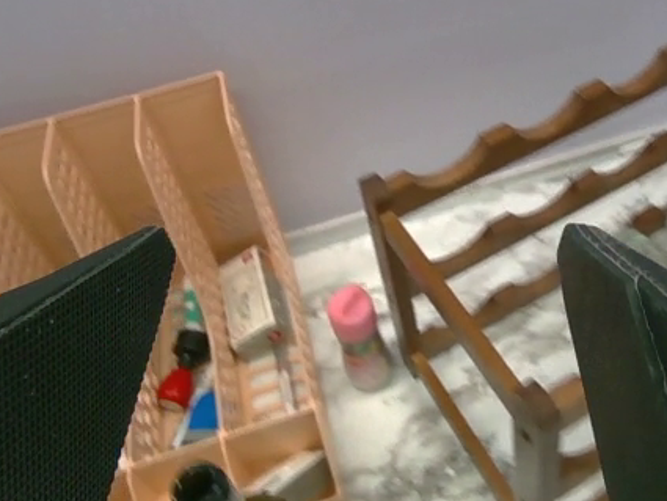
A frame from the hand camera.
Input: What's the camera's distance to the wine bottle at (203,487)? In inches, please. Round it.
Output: 14in from the camera.
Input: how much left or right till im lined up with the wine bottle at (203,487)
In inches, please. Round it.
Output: I'd say 4in to the left.
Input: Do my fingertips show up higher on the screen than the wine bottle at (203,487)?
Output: Yes.
